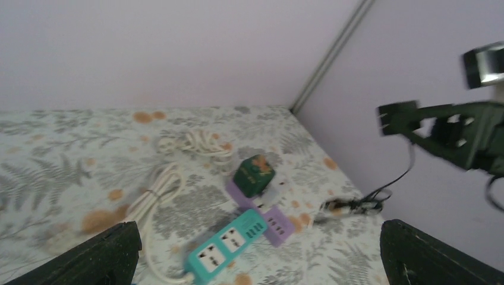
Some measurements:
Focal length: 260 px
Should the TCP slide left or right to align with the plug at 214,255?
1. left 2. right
1
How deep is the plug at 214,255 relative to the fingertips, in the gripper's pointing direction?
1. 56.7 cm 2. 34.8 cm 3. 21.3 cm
3
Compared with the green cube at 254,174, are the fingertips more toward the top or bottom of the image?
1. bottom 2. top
1
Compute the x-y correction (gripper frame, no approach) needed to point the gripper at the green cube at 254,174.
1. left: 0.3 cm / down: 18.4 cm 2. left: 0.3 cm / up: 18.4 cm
1
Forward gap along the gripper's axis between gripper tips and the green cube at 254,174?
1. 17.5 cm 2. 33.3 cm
2
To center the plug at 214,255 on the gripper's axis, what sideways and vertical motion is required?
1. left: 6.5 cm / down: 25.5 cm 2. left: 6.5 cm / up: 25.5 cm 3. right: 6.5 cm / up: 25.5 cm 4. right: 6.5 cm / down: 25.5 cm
1
